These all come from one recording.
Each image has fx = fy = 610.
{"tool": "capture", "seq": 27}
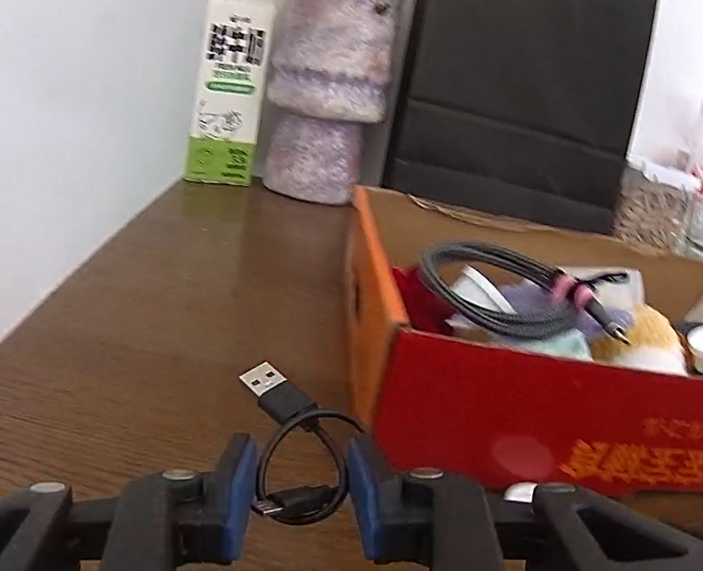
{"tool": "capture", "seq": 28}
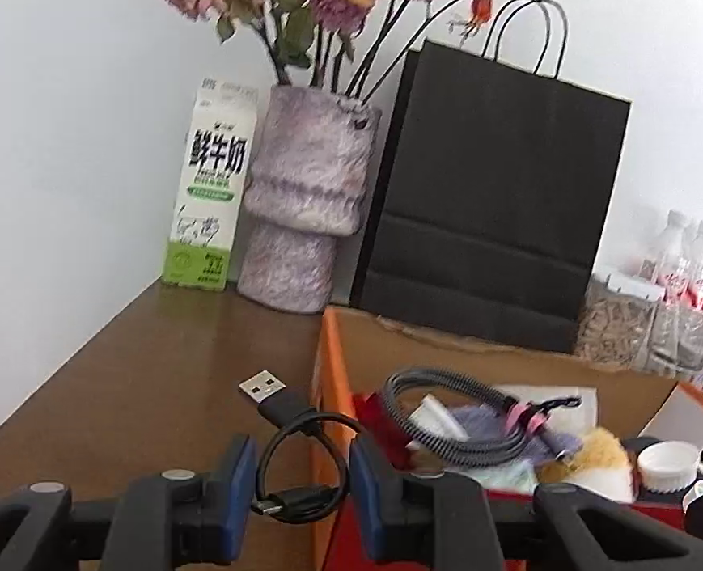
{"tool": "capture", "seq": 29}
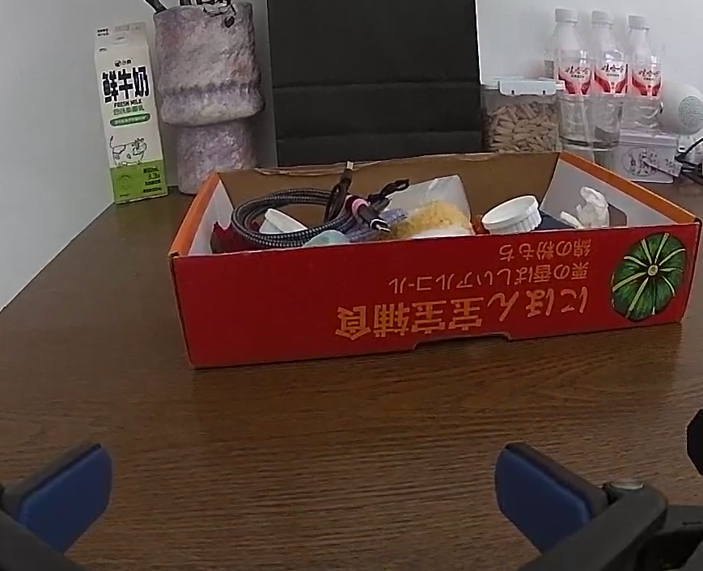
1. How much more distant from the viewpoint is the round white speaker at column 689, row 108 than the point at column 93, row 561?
about 0.567 meters
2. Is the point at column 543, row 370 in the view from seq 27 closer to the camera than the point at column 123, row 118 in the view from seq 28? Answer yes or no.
yes
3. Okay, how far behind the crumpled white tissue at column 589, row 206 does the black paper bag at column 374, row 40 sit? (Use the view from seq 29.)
about 0.249 meters
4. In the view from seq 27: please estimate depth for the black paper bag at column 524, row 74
about 0.598 meters
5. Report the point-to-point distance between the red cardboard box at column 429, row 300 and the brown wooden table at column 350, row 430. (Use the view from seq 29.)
about 0.091 meters
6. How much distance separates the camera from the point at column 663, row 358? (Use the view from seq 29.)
about 0.334 meters
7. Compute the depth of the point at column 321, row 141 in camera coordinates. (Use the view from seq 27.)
about 0.627 meters
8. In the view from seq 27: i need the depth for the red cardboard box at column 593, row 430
about 0.235 meters
